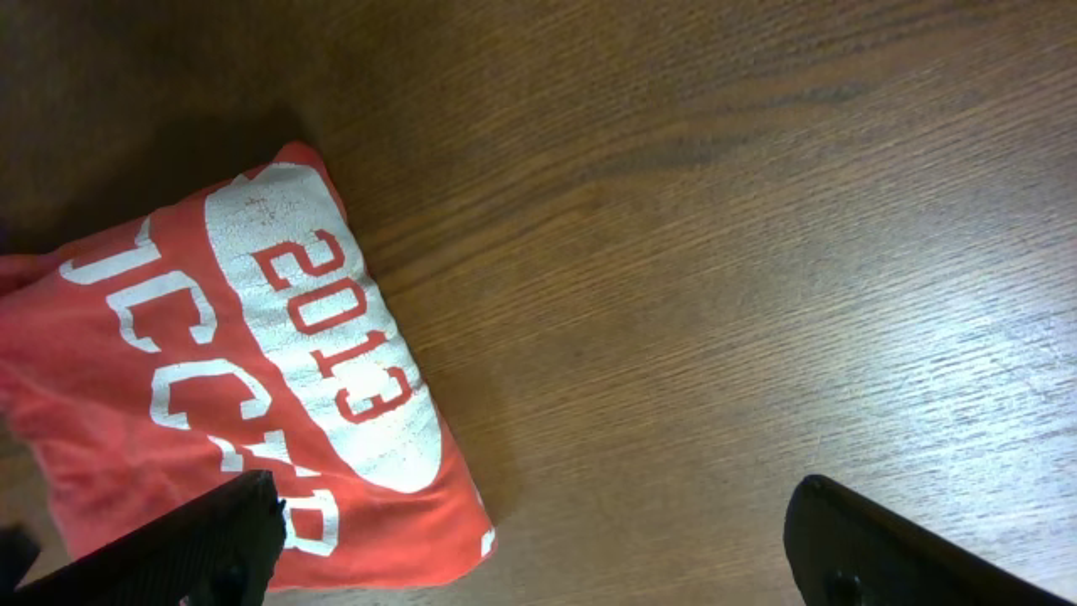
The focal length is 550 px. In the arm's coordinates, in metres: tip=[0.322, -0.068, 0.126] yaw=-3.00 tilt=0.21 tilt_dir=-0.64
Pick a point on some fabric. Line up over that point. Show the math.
Fabric: pixel (207, 362)
Where the gripper would land: (585, 296)
Offset right in the image ≈ -0.138 m
Offset up in the image ≈ -0.019 m
Image right, in the arm's axes = (cos(yaw), sin(yaw)) = (cos(-3.00), sin(-3.00)) = (-0.990, -0.141)
Image up, in the arm's axes = (-sin(yaw), cos(yaw)) = (0.141, -0.990)
Move = offset right * image right + offset up * image up = -0.138 * (-0.990, -0.141) + (-0.019) * (0.141, -0.990) = (0.134, 0.038) m
New position = tip + move = (0.322, -0.068) + (0.134, 0.038) = (0.456, -0.030) m
Distance to move = sqrt(0.134^2 + 0.038^2) = 0.139 m
Lined up to begin with (within 0.02 m)? 0.139 >= 0.02, so no
